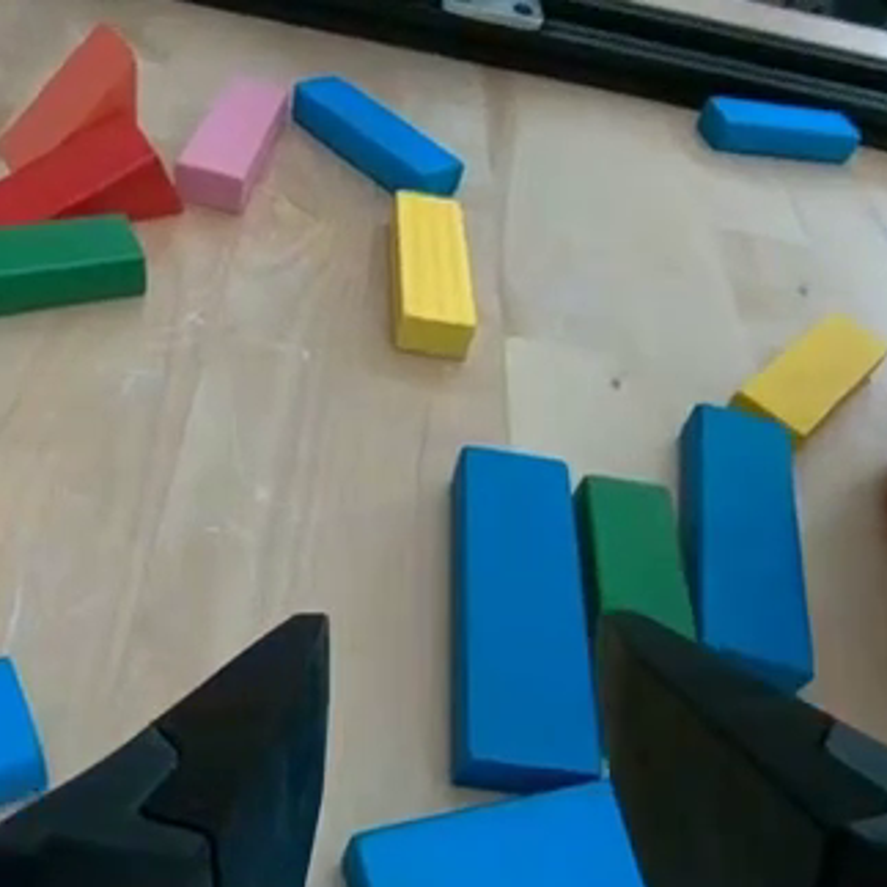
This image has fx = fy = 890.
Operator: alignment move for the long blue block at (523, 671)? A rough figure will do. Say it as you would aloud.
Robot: Two centimetres to the right and five centimetres down
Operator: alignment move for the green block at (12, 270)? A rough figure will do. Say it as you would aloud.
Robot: Eleven centimetres to the left and three centimetres up
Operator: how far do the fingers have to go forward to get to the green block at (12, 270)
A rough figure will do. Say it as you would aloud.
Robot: Sixteen centimetres
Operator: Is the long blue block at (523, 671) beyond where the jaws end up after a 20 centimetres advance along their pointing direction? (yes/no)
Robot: No
